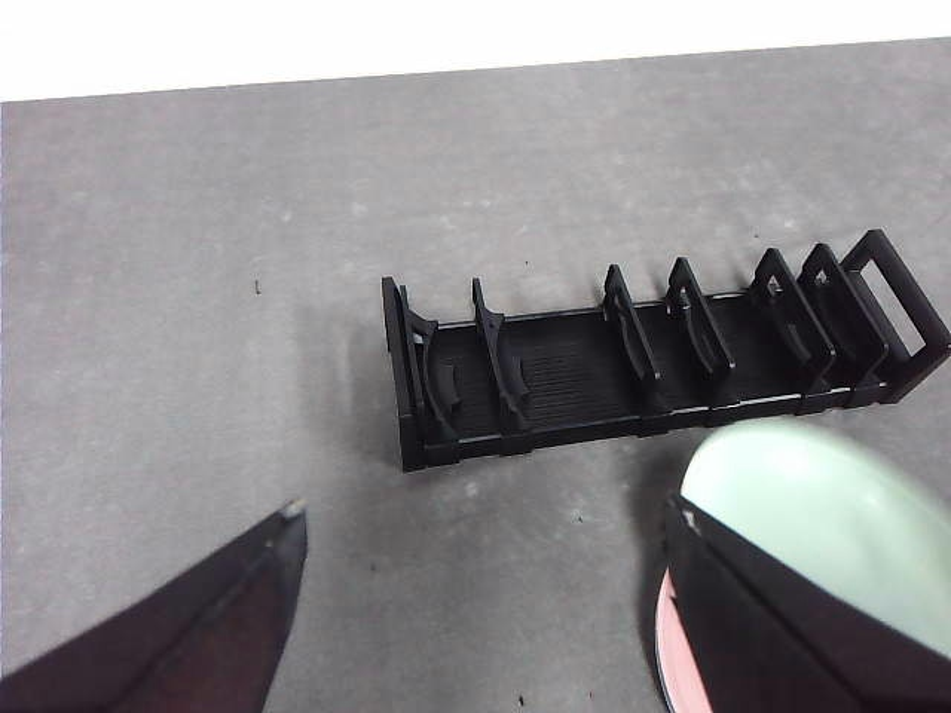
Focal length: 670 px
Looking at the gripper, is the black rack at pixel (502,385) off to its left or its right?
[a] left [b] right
[b] right
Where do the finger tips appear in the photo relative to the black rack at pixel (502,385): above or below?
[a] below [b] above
[a] below
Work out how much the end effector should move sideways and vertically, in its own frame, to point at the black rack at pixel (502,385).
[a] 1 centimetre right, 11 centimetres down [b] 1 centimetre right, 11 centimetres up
[a] 1 centimetre right, 11 centimetres down
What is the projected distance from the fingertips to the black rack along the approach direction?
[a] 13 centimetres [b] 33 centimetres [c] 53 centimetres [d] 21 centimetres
[b] 33 centimetres
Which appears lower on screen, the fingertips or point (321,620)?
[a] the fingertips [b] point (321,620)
[b] point (321,620)
